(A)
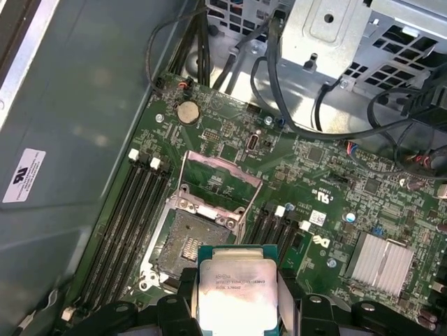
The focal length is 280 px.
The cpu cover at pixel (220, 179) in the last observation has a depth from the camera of 25.3 cm.
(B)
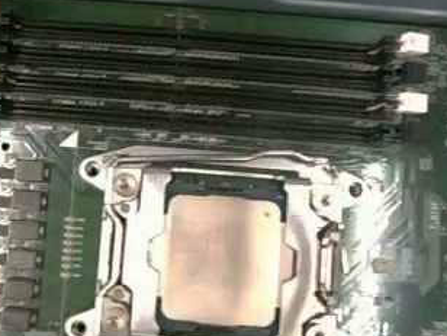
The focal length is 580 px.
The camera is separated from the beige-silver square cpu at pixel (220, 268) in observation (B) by 19.7 cm.
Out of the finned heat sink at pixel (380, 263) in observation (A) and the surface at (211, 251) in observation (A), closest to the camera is the surface at (211, 251) in observation (A).
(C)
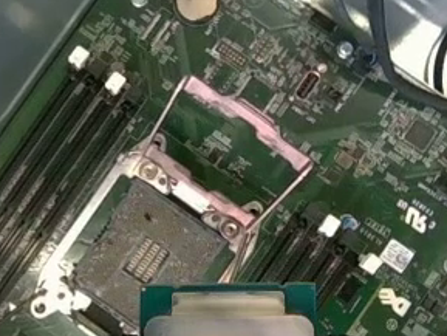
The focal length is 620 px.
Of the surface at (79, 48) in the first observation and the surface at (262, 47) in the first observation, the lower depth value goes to the surface at (79, 48) in the first observation.
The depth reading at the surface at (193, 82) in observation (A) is 25.9 cm.
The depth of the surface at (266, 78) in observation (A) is 27.2 cm.
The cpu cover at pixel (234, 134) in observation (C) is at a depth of 29.0 cm.
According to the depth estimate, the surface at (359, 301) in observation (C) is 26.9 cm from the camera.
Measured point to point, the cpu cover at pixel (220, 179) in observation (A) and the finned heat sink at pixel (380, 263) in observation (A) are 15.6 cm apart.
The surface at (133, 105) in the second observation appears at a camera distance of 20.6 cm.
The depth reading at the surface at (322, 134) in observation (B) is 21.3 cm.
